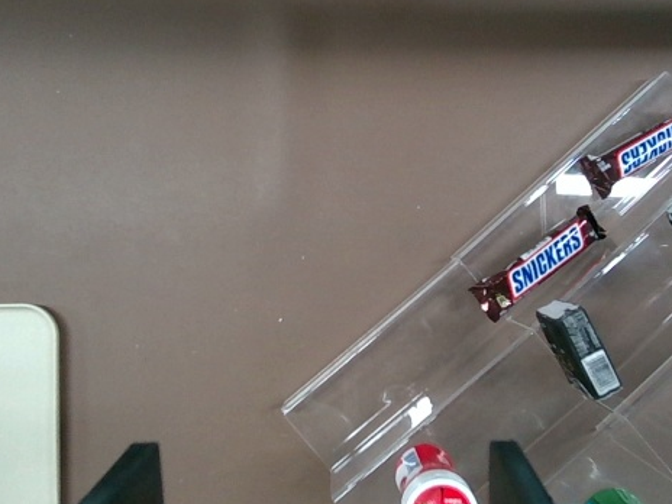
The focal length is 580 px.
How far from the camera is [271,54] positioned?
0.597m

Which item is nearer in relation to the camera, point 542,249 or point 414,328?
point 542,249

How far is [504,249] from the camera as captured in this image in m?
0.583

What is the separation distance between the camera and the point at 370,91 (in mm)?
594

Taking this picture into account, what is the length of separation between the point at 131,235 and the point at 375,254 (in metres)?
0.248

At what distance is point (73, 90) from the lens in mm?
598

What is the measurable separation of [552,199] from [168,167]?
39.4 cm

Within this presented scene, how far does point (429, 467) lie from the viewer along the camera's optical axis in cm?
41.4

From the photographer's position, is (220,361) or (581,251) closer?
(581,251)

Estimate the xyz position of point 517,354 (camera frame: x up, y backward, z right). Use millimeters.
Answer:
(-104, -573, 184)

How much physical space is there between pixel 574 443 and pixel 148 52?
0.582 m

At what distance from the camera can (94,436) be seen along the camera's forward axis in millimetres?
594

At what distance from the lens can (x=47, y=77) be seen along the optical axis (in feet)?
1.963

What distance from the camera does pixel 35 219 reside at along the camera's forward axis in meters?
0.595

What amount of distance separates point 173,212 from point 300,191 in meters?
0.131

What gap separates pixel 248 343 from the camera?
0.589 meters

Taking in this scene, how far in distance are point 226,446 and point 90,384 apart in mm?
150

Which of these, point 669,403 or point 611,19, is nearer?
point 669,403

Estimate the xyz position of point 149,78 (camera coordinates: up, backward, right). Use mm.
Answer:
(177, -597, -189)

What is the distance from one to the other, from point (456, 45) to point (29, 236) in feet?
1.565

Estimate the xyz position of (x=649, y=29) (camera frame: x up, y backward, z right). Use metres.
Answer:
(0.235, -0.594, 0.331)
